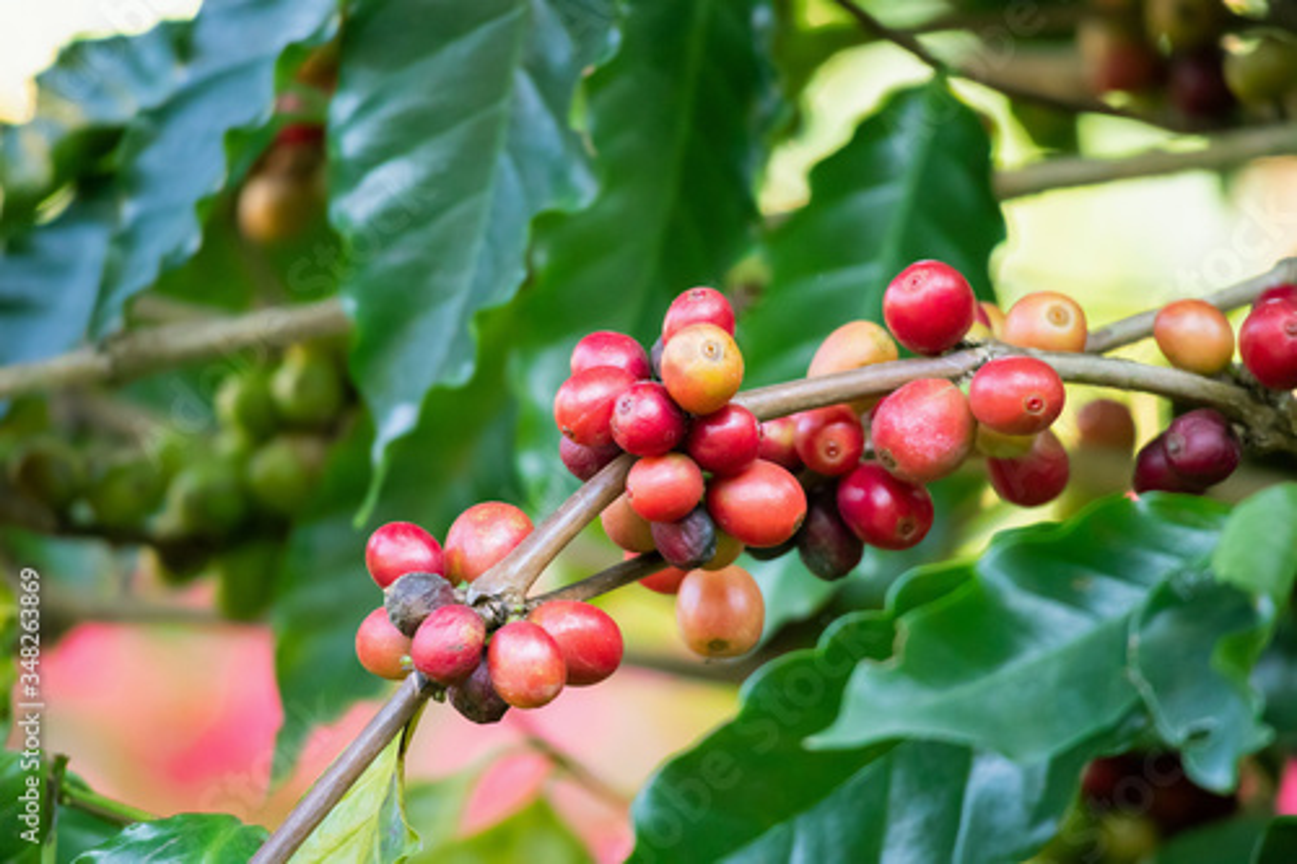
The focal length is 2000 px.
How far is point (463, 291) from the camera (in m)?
0.43
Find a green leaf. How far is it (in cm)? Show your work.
Location: (1031, 636)
Endpoints: (818, 745), (1223, 512)
Size in pixels = sqrt((1223 - 818)**2 + (745 - 512)**2) = 467 px
Real size ~ 6.7 cm
Distance from the camera = focal length * real size / size in pixels = 2000 * 6.7 / 467 = 28.7 cm
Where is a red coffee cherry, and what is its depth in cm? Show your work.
Location: (924, 432)
Endpoints: (888, 468), (958, 390)
Size in pixels = sqrt((958 - 888)**2 + (468 - 390)**2) = 105 px
Real size ~ 1.5 cm
Distance from the camera = focal length * real size / size in pixels = 2000 * 1.5 / 105 = 28.6 cm
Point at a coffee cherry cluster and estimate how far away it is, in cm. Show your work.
Location: (683, 465)
Endpoints: (631, 338), (745, 652)
Size in pixels = sqrt((745 - 631)**2 + (652 - 338)**2) = 334 px
Real size ~ 4.8 cm
Distance from the camera = focal length * real size / size in pixels = 2000 * 4.8 / 334 = 28.7 cm
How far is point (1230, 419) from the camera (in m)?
0.31
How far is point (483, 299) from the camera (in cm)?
43.2
